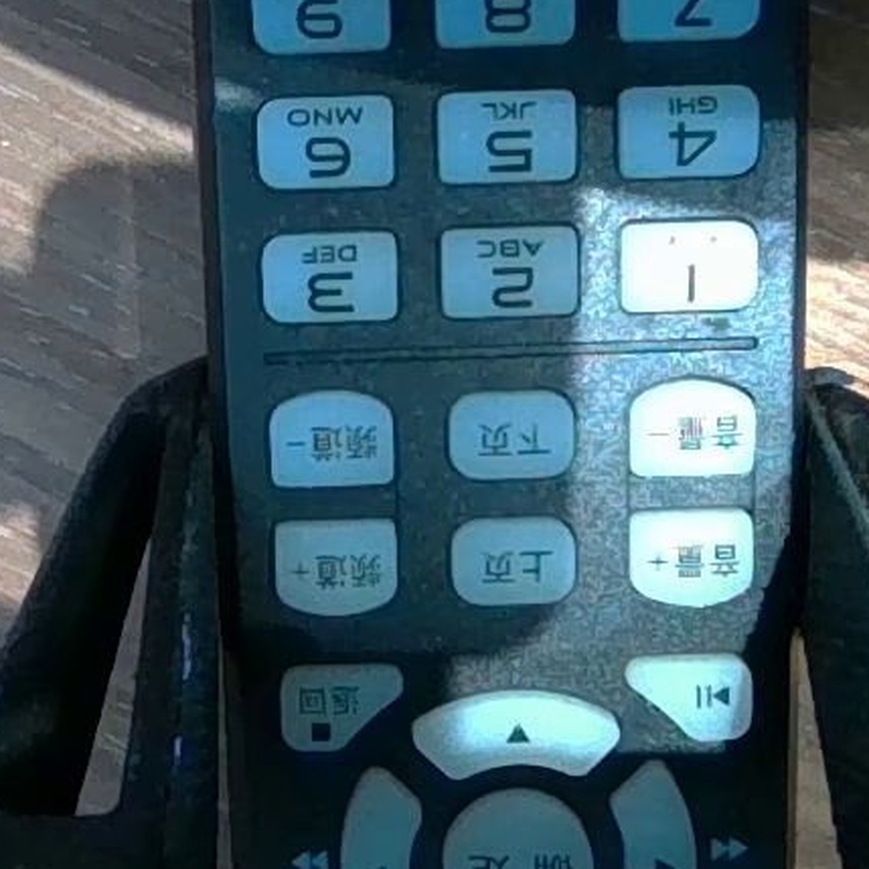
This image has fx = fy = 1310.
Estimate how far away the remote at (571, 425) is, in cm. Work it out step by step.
Real span ≈ 4.0 cm
Edge pixels: (215, 425), (795, 425)
Span in pixels = 795 − 215 = 580 px
Distance from the camera = focal length × real span / span in pixels = 1310 × 4.0 / 580 = 9.0 cm
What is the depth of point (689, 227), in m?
0.089
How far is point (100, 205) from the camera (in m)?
0.130
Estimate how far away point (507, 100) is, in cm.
8.9
